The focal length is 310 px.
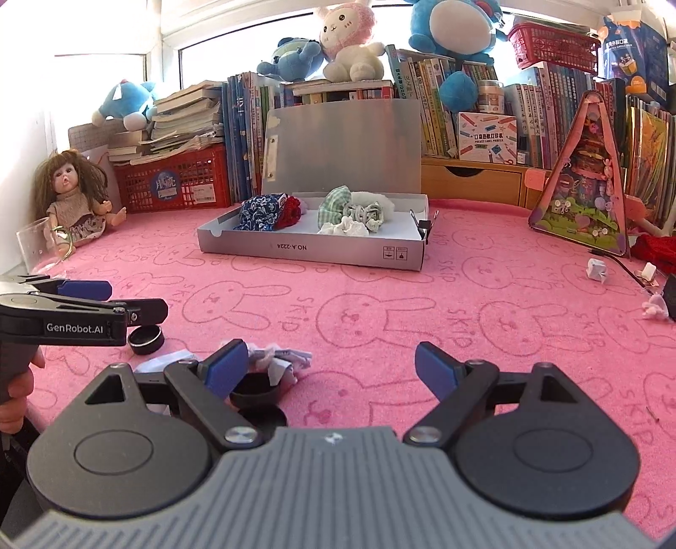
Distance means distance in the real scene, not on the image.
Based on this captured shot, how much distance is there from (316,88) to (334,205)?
29.7 centimetres

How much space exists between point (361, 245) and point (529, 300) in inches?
7.22

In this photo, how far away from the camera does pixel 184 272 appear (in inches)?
13.98

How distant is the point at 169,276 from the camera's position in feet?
1.144

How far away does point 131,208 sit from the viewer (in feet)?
2.378

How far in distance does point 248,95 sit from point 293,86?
95 mm

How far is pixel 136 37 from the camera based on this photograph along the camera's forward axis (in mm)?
625

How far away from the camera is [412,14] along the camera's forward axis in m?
0.483

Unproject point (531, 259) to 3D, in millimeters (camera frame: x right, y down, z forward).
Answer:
(248, -11, 341)

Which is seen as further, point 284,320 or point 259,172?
point 259,172

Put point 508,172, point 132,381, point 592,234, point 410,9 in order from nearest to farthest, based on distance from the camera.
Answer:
point 132,381
point 592,234
point 508,172
point 410,9

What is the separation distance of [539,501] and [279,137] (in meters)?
0.650

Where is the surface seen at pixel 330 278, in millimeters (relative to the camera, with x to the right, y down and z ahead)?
(-4, 10, 322)

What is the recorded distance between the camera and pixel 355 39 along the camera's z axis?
1.795ft

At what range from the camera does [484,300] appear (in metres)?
0.271

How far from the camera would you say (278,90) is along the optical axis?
575 millimetres

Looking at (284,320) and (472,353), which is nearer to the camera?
(472,353)

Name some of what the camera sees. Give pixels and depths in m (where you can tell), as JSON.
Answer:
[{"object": "doll", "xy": [71, 198], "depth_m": 0.492}, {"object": "pink triangular toy house", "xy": [584, 186], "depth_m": 0.355}, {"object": "black ring cap", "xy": [145, 338]}, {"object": "black round lid", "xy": [253, 390], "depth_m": 0.175}, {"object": "open grey box", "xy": [312, 249], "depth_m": 0.353}, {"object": "glass mug", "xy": [44, 249]}]
